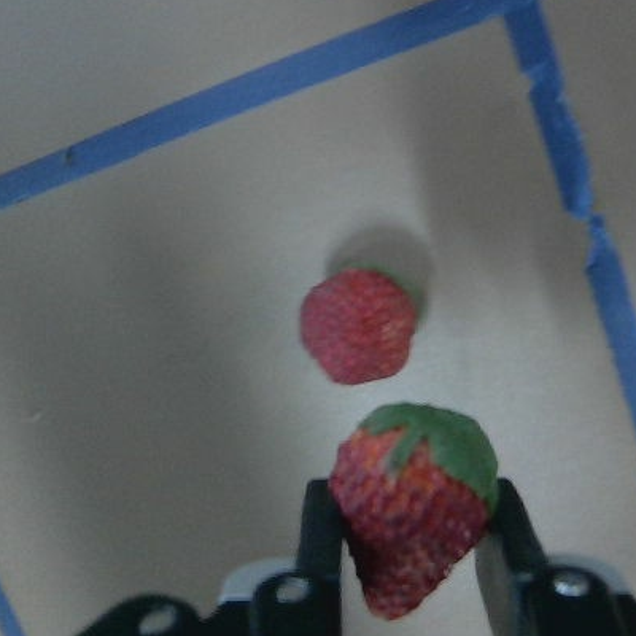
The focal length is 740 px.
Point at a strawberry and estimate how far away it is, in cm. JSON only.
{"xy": [412, 479], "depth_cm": 13.6}
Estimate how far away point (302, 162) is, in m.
0.209
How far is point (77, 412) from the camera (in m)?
0.240
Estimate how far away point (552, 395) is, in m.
0.208
